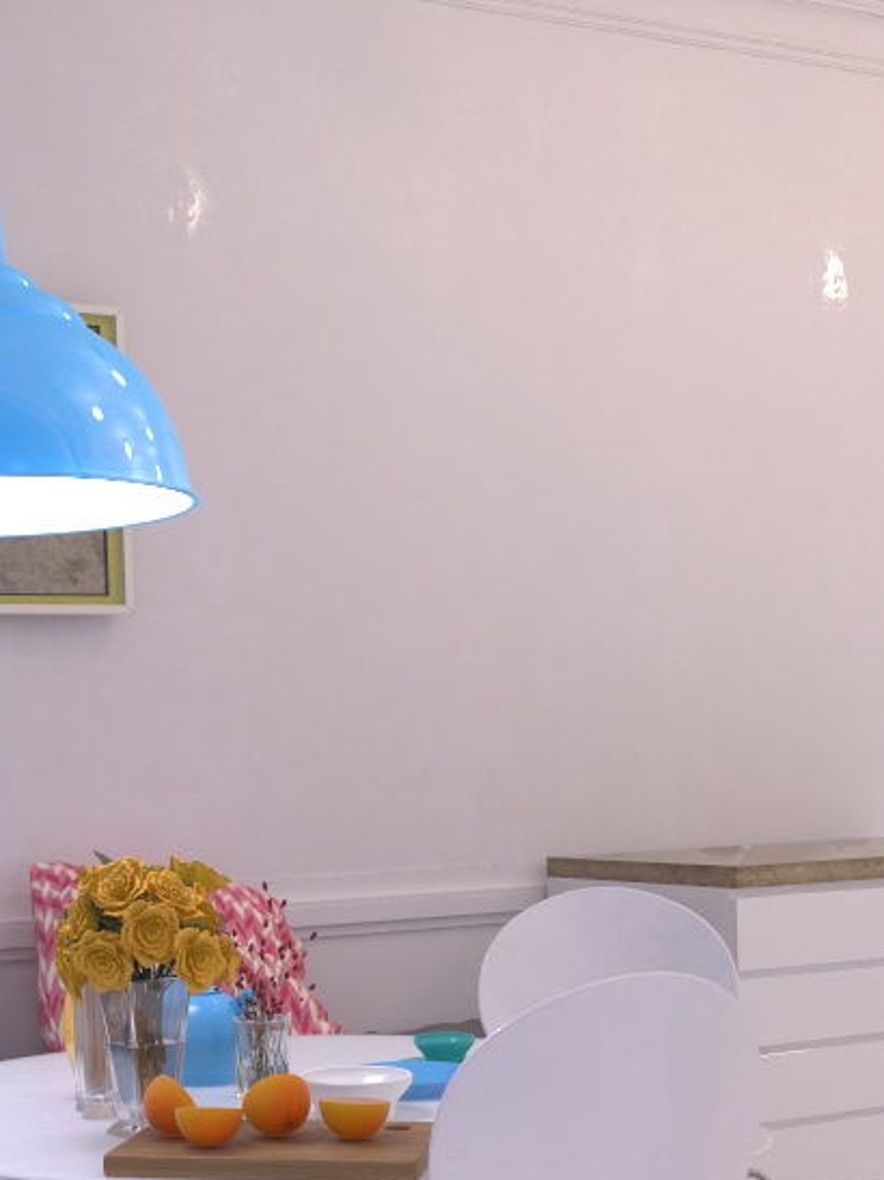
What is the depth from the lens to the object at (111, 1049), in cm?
248.4
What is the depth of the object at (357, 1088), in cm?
241.6
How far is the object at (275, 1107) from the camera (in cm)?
214.1
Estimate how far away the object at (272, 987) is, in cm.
258.3
